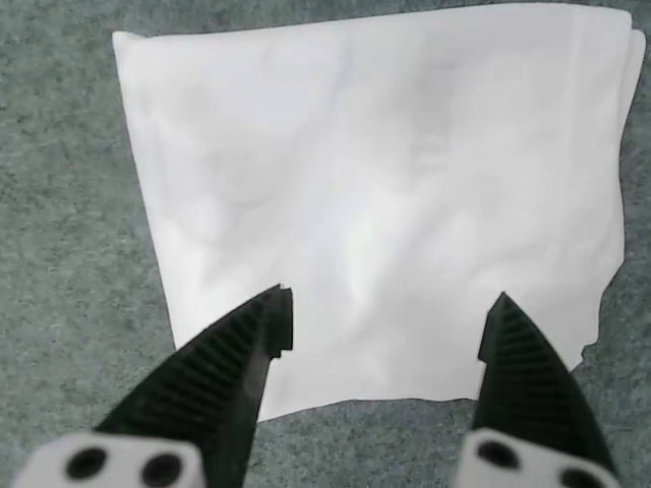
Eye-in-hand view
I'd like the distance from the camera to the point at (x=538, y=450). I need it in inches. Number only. 2.9
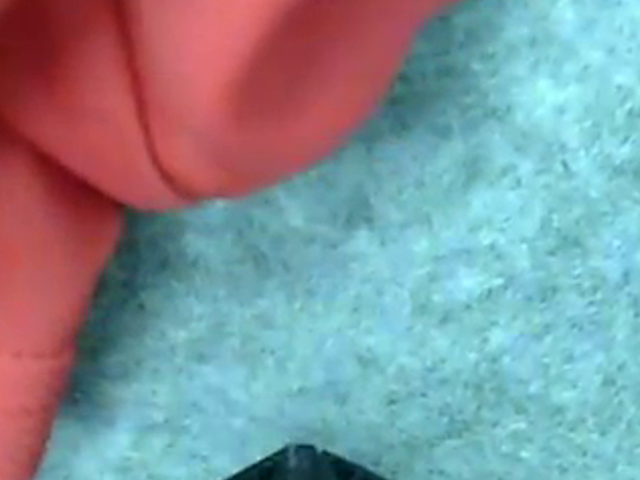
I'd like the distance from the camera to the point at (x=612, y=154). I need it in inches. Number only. 5.1
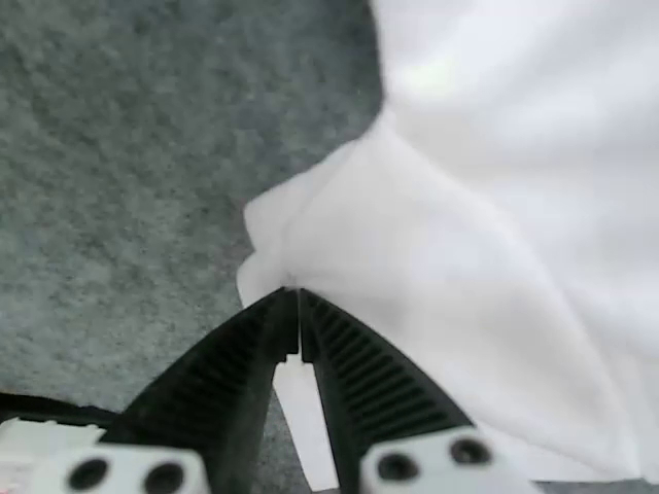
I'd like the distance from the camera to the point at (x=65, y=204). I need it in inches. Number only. 4.6
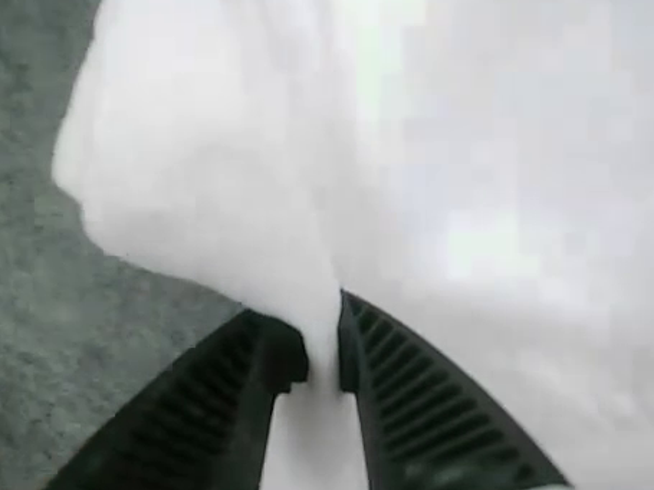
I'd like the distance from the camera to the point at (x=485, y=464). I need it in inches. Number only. 3.4
